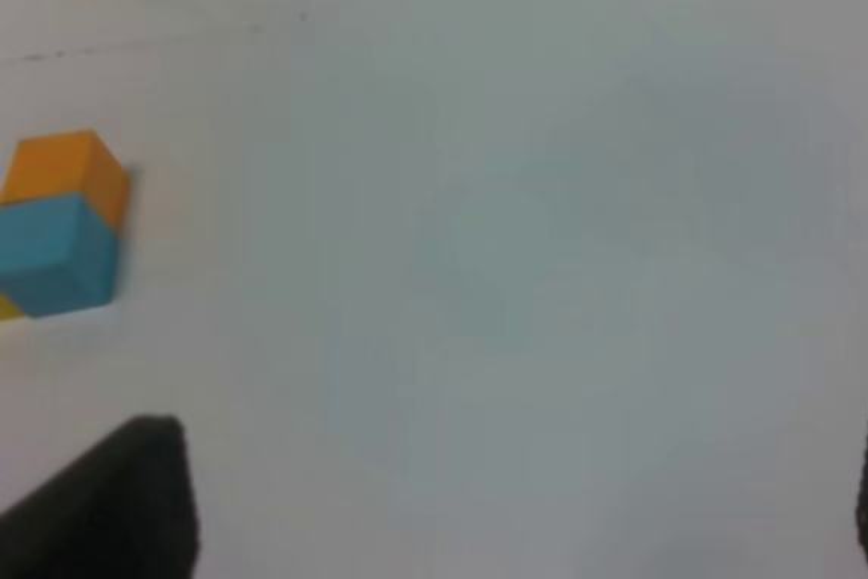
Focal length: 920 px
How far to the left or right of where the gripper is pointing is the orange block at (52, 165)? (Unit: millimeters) left: 179
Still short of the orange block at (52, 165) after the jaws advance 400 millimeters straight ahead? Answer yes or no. No
